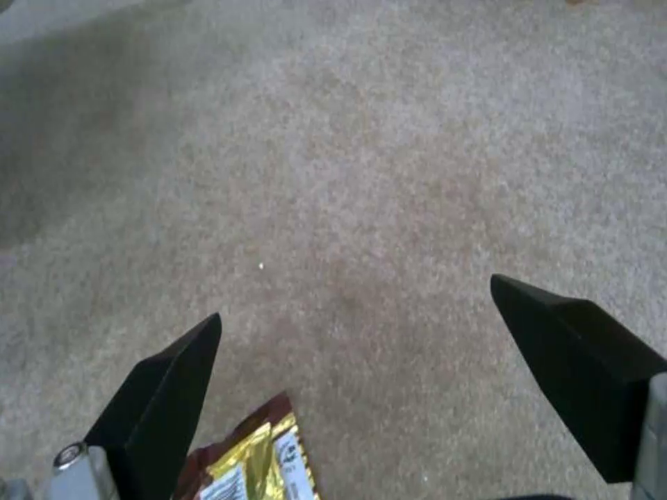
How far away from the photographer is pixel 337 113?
1.099 ft

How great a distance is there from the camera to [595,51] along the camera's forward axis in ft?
1.218

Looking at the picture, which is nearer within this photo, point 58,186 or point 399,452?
point 399,452

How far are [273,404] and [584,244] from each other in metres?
0.239

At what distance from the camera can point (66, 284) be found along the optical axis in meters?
0.248

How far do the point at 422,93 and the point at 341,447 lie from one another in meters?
0.268

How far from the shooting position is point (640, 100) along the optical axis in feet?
1.078

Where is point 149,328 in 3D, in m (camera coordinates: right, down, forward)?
(-0.126, 0.042, 0.231)

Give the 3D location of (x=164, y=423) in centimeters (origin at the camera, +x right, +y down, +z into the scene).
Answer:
(-4.5, 3.5, 9.0)

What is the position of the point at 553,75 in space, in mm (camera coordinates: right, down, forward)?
(228, -134, 353)

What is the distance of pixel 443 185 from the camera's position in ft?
0.944

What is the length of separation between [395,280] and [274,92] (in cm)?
20.5

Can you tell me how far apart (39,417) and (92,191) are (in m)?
0.146

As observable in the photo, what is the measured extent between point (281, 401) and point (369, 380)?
0.055 m

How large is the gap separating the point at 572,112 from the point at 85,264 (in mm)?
435

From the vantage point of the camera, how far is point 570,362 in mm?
88

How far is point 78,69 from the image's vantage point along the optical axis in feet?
1.253

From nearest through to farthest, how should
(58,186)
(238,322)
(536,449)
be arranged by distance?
(536,449) → (238,322) → (58,186)

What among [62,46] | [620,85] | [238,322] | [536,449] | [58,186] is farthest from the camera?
[62,46]

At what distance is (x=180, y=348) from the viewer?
102 millimetres

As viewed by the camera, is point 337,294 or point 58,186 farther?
point 58,186

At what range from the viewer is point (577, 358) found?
8.5cm
